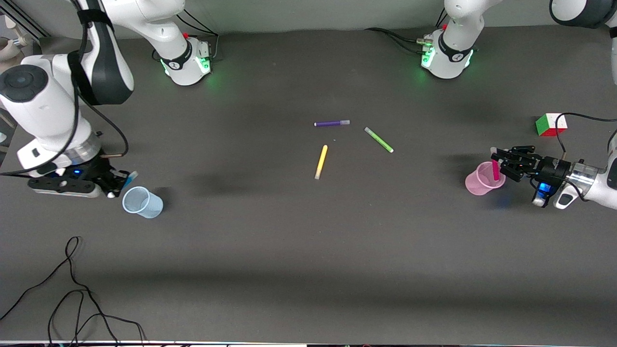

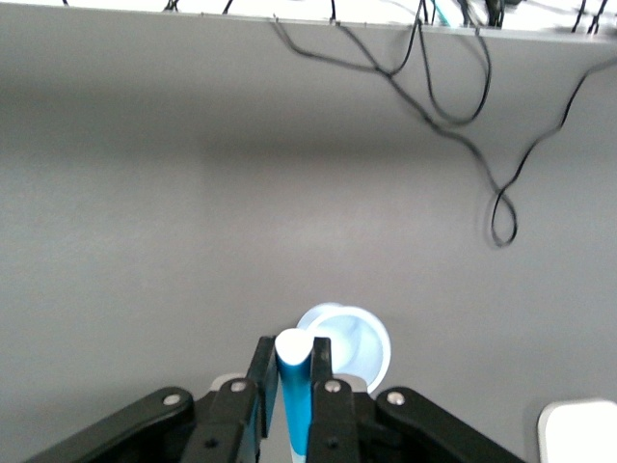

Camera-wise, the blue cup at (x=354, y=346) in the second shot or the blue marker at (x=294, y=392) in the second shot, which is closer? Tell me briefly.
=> The blue marker is in front.
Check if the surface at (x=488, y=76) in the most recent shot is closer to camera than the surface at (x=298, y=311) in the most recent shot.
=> No
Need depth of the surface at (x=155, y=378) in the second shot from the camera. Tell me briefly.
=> That's 42.4 cm.
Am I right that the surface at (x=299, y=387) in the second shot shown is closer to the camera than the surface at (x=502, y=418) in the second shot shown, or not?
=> Yes
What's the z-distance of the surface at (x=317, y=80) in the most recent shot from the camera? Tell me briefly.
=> Maybe 49.7 cm.
